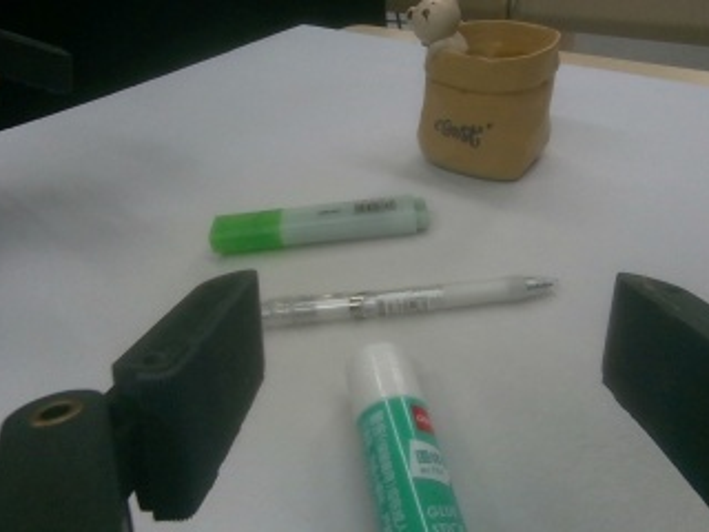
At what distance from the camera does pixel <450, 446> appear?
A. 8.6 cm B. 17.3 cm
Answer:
B
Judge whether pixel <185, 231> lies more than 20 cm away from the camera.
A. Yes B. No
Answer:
A
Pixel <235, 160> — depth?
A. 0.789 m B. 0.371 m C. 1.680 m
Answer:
B
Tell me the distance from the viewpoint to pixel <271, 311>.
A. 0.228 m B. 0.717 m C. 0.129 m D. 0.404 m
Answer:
A
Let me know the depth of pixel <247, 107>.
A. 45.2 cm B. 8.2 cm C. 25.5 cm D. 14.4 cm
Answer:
A
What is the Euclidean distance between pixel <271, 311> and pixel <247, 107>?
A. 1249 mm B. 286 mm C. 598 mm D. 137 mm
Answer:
B
